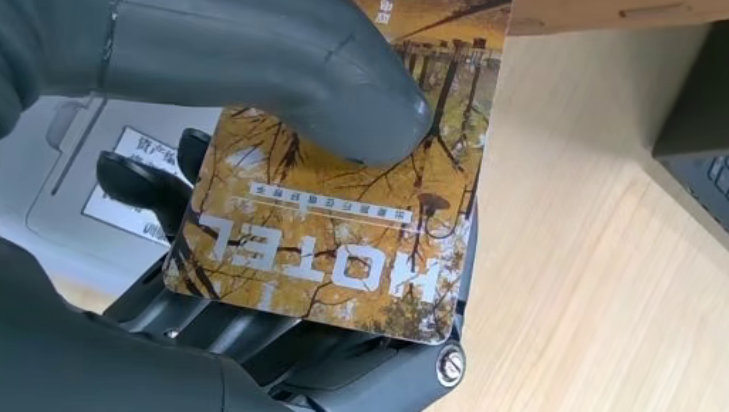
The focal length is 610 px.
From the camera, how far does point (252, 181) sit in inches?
4.96

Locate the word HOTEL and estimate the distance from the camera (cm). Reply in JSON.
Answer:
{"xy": [355, 267], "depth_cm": 11.9}

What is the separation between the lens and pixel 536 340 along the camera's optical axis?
1.097 feet

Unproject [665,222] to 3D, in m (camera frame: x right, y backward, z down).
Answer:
(0.191, -0.374, 0.010)

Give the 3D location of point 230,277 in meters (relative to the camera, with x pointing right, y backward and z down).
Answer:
(-0.026, -0.121, 0.014)

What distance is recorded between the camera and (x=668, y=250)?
380 millimetres

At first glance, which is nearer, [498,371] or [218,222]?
[218,222]

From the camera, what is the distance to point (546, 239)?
32.5cm

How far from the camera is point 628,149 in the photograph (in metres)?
0.344

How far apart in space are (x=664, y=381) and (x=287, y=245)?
1.239ft

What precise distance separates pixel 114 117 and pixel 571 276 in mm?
252

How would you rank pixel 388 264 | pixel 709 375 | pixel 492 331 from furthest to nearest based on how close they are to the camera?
1. pixel 709 375
2. pixel 492 331
3. pixel 388 264

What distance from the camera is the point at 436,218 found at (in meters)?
0.119

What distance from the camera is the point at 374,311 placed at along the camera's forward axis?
0.116 metres

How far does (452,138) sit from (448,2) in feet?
0.104

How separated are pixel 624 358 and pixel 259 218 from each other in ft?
1.083

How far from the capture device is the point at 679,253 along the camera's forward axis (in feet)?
1.268
